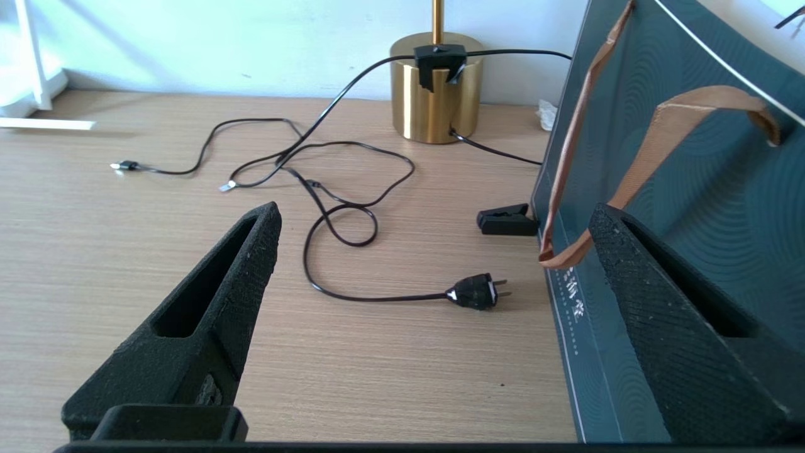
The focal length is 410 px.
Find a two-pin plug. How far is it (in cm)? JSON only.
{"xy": [475, 292], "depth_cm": 36.6}
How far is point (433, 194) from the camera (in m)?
0.483
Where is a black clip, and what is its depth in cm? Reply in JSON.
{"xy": [507, 221], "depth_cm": 42.9}
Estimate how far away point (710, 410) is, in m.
0.072
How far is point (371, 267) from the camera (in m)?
0.407
